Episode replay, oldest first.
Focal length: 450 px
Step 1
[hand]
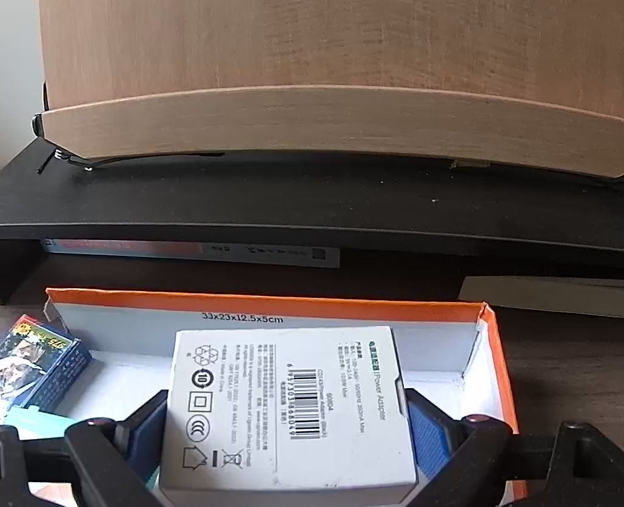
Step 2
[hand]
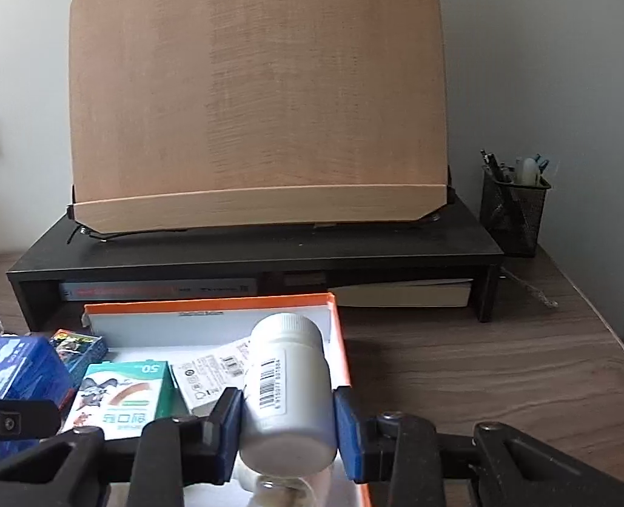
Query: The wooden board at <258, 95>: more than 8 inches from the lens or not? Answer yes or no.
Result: yes
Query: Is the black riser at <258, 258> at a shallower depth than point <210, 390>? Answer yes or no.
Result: no
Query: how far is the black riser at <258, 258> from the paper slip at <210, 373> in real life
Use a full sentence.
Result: A straight line from the paper slip at <210, 373> to the black riser at <258, 258> would be 4.5 inches long.
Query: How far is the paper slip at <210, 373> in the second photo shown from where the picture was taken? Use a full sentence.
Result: The paper slip at <210, 373> in the second photo shown has a depth from the camera of 12.9 inches.
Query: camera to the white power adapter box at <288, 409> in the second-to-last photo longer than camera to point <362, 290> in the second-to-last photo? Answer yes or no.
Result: no
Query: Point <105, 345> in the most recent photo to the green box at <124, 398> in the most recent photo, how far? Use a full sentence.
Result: The segment joining point <105, 345> in the most recent photo and the green box at <124, 398> in the most recent photo has a length of 4.2 inches.
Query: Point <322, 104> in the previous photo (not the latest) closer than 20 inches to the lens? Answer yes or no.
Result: yes
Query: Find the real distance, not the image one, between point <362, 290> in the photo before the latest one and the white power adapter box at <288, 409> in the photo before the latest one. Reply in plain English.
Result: Straight-line distance, point <362, 290> in the photo before the latest one to the white power adapter box at <288, 409> in the photo before the latest one: 6.3 inches.
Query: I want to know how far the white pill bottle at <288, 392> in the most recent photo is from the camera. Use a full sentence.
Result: The distance between the lens and the white pill bottle at <288, 392> in the most recent photo is 4.8 inches.
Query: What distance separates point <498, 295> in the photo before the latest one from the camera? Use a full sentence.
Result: The depth at point <498, 295> in the photo before the latest one is 9.6 inches.
